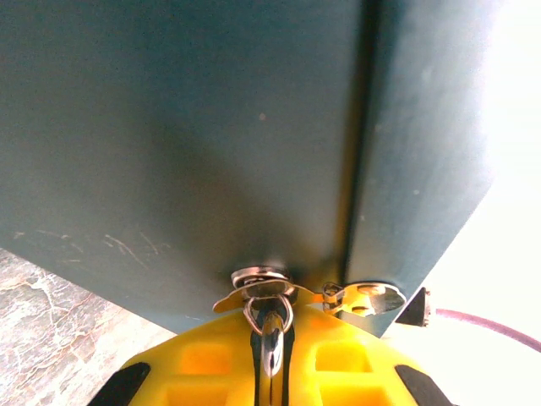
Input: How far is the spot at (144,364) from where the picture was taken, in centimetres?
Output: The spot at (144,364) appears at a camera distance of 6.3 centimetres.
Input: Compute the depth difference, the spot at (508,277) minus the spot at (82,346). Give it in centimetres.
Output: The additional distance from the camera to the spot at (508,277), beyond the spot at (82,346), is 38.5 centimetres.
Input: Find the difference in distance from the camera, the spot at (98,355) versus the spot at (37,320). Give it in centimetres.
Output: Relative to the spot at (37,320), the spot at (98,355) is further back by 3.3 centimetres.
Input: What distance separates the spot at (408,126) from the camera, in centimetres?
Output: The estimated depth of the spot at (408,126) from the camera is 4.6 centimetres.
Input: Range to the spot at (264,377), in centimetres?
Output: Relative to the camera, the spot at (264,377) sits at a depth of 6.2 centimetres.
